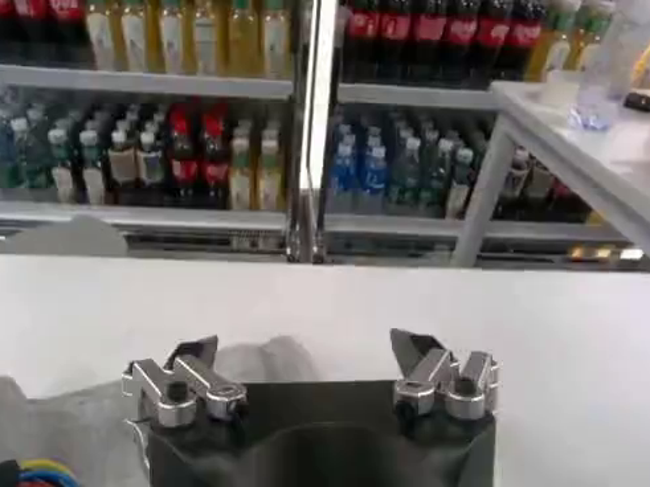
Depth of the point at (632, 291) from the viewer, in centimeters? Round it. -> Approx. 34cm
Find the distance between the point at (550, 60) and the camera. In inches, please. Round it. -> Approx. 39in
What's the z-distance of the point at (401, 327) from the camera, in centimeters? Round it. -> Approx. 28cm
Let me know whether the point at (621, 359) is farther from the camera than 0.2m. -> Yes
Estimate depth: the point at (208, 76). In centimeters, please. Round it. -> Approx. 94cm
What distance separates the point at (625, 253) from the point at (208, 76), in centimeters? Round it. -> Approx. 119cm
